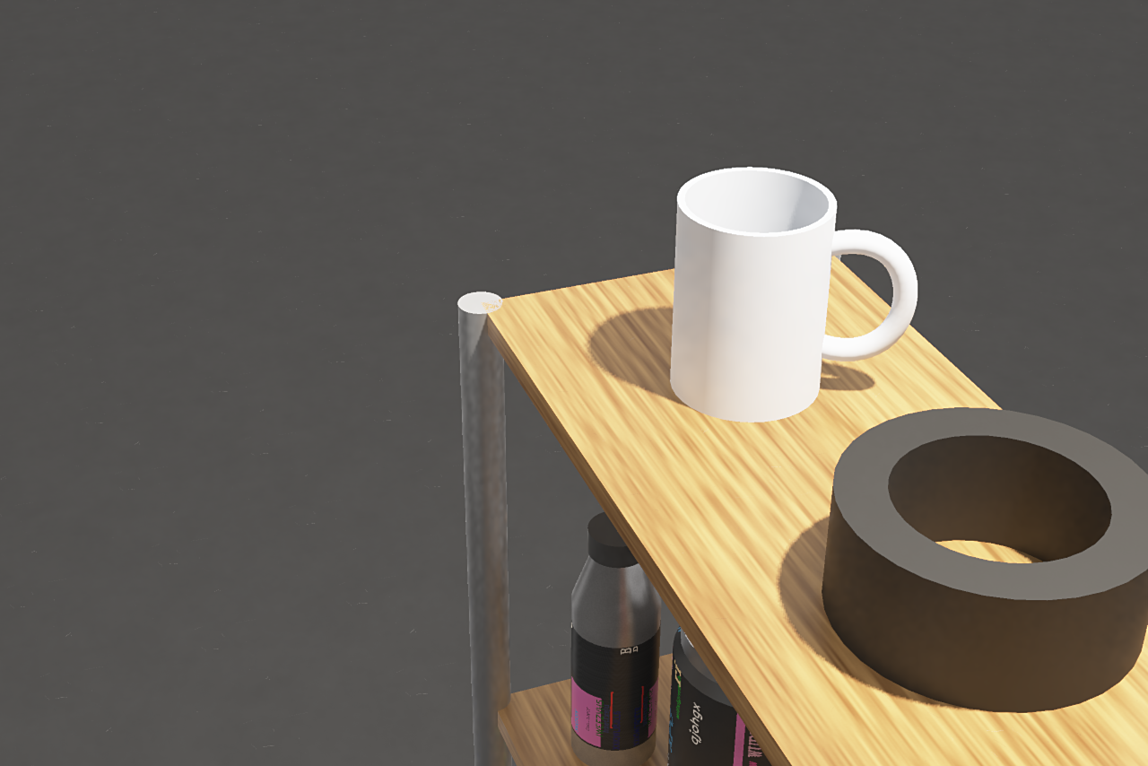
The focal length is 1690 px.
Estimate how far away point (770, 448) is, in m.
0.70
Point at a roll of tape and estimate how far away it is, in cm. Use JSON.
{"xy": [978, 605], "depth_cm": 54.4}
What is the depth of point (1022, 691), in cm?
56.0
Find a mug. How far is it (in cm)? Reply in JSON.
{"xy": [766, 293], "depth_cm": 68.2}
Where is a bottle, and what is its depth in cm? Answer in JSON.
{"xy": [613, 654], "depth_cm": 84.4}
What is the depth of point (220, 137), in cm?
283.9
